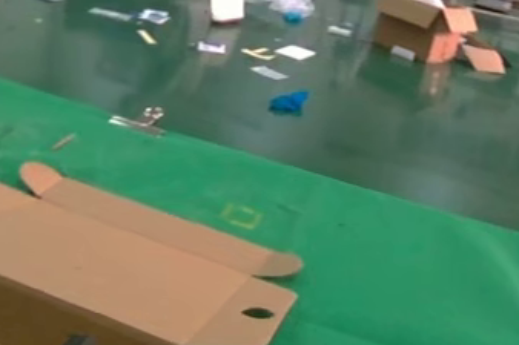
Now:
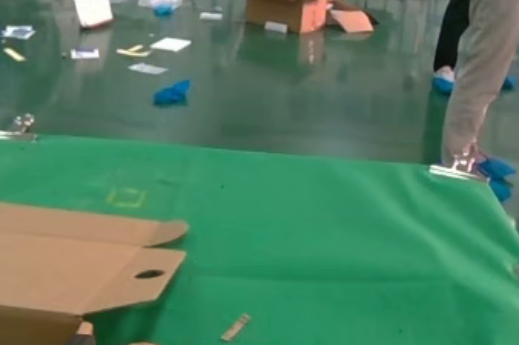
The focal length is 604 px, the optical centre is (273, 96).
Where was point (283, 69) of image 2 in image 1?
[401, 96]
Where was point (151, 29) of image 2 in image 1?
[277, 34]
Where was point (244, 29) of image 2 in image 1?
[369, 50]
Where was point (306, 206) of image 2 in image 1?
[429, 266]
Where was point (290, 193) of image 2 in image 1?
[413, 248]
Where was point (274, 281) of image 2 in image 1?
out of view
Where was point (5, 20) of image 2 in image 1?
[144, 3]
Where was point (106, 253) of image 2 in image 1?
[215, 276]
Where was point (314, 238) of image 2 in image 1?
[434, 307]
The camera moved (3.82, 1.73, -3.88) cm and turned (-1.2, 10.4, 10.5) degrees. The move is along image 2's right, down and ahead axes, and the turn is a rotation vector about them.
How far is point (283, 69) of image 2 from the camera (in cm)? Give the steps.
In image 1: (401, 96)
Lens distortion: small
Without the rotation = (401, 96) rotated by (1.2, -10.4, -10.5) degrees = (287, 71)
Disparity in x = 287 − 283 = 4 px, too small to triangulate
Depth by eye ≈ 364.9 cm
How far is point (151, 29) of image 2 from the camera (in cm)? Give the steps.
In image 1: (277, 34)
Lens distortion: small
Without the rotation = (277, 34) rotated by (1.2, -10.4, -10.5) degrees = (154, 31)
Disparity in x = 154 − 151 = 3 px, too small to triangulate
Depth by eye ≈ 422.6 cm
